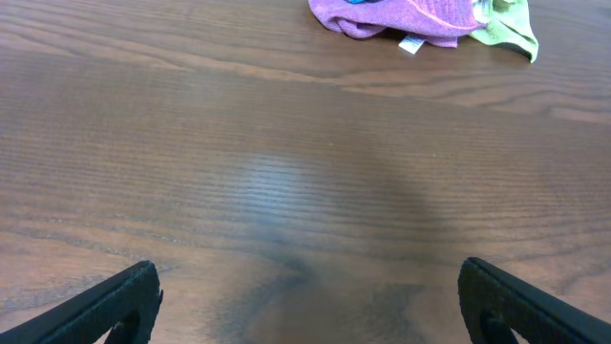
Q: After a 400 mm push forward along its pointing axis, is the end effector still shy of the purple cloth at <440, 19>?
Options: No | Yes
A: No
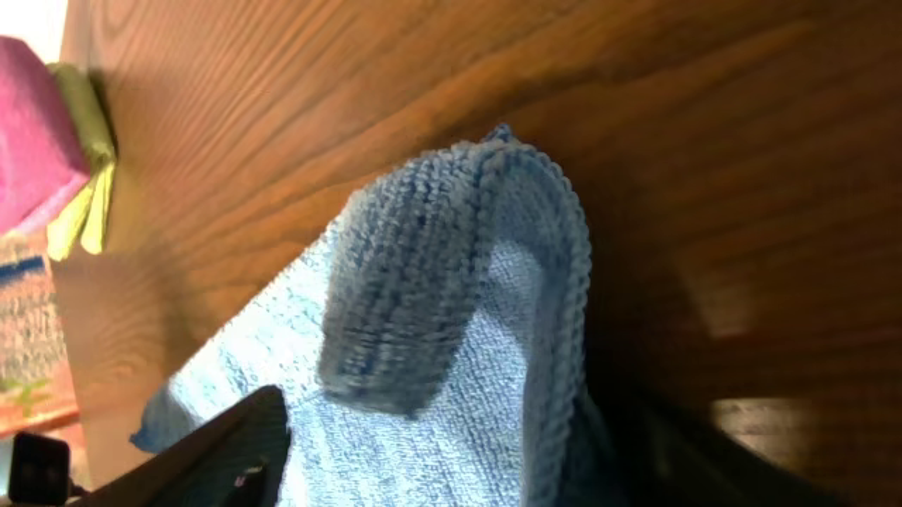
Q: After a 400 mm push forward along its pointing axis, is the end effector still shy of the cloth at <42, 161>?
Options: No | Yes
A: No
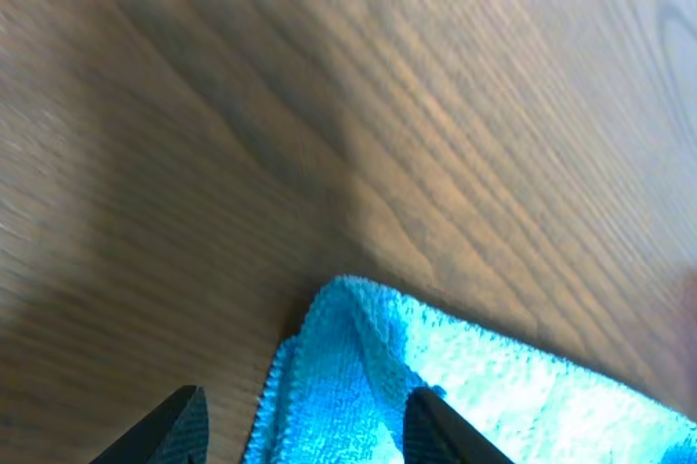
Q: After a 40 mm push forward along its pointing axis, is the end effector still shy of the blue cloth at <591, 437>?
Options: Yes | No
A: Yes
